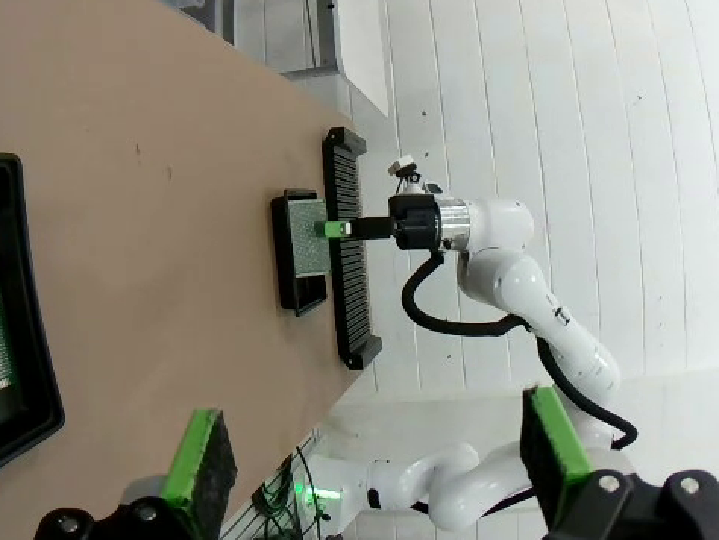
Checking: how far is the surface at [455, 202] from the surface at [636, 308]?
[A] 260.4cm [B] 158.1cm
B
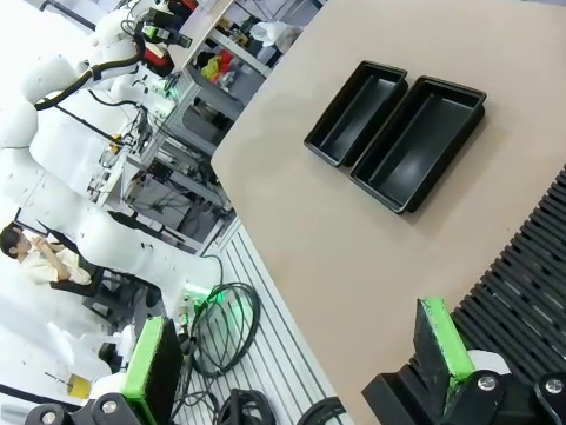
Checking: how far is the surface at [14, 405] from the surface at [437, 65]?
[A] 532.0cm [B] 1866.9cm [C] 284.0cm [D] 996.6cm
C
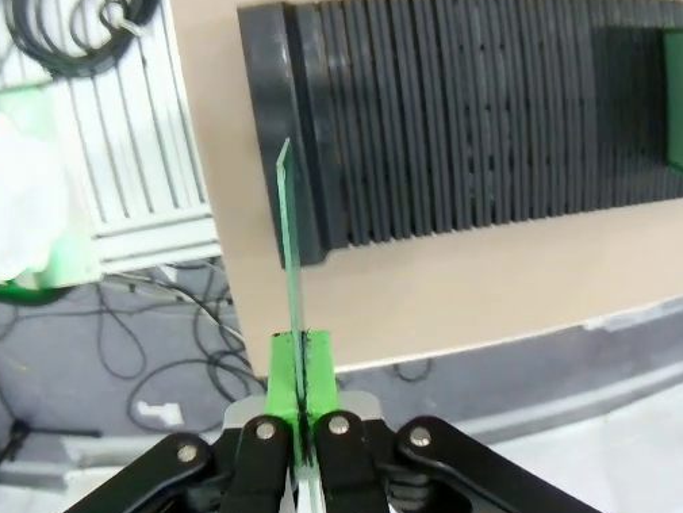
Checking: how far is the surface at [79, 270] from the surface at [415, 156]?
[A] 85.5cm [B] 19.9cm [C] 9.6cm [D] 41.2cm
D
